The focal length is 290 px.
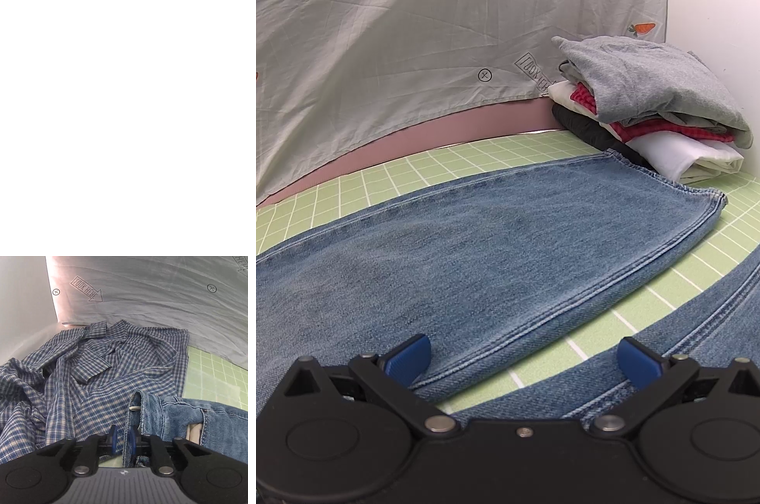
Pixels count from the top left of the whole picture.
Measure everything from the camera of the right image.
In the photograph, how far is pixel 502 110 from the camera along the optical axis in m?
0.513

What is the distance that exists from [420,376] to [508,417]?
0.157ft

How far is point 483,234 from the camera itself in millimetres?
234

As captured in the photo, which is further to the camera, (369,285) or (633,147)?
(633,147)

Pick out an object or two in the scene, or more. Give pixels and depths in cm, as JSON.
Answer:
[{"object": "jeans", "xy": [482, 252], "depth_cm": 21.8}, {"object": "green gridded mat", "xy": [338, 193], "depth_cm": 34.2}]

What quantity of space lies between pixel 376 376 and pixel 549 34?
63.1cm

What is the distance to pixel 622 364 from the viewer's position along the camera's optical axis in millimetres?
122

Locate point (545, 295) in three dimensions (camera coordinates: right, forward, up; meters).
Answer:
(0.023, 0.179, -0.027)

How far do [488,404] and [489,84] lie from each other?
0.535 meters

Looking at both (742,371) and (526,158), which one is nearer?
(742,371)

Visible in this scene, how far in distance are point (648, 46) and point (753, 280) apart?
39.8 centimetres

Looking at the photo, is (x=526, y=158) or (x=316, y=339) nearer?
(x=316, y=339)

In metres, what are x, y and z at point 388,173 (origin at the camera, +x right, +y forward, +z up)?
(-0.173, 0.383, 0.113)

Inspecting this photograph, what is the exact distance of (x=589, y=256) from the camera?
8.37 inches

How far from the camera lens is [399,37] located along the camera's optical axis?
0.350 m

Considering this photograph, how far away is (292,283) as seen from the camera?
7.48 inches

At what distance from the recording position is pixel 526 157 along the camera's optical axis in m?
0.416

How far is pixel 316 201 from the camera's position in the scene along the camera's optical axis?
0.332m
